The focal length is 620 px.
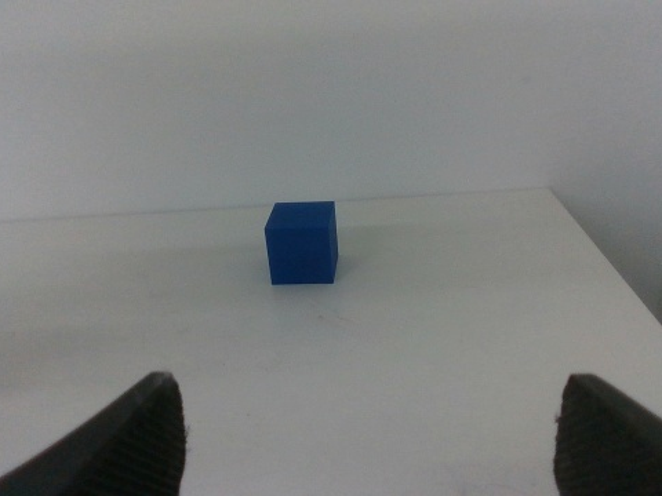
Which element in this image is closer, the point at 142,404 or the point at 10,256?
the point at 142,404

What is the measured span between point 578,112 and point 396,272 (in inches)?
10.57

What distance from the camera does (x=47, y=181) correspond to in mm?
654

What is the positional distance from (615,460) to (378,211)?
53.5cm

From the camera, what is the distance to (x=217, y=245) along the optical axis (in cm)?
58.0

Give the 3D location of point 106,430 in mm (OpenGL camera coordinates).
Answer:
(-32, -26, -91)

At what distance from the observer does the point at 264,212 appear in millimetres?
645

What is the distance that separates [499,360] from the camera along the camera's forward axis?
39.0 cm

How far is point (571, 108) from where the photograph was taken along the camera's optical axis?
2.020 ft

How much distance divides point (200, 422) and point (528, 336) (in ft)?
0.71

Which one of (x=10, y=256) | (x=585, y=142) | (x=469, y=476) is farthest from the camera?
(x=585, y=142)

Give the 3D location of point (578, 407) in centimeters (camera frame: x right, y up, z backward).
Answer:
(4.3, -2.8, -10.9)

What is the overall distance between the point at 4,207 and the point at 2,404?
346 millimetres

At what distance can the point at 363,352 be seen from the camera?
0.41 metres

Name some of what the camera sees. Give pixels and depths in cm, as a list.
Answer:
- blue cube (301,243): 47.5 cm

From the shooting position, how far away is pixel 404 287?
1.586 feet

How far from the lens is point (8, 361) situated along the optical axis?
429 millimetres

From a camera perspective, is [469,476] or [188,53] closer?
[469,476]
